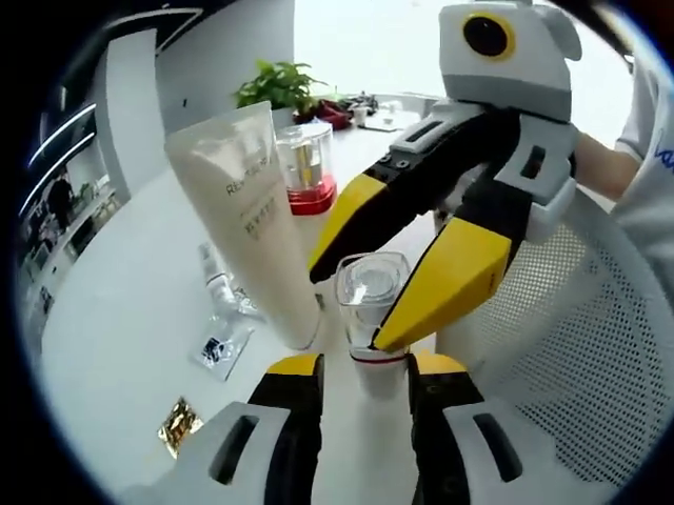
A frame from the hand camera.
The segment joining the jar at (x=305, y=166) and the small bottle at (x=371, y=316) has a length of 3 in.
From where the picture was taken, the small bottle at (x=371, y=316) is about 3 in away.
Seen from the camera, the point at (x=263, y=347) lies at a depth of 7 in.
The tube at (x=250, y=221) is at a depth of 3 in.
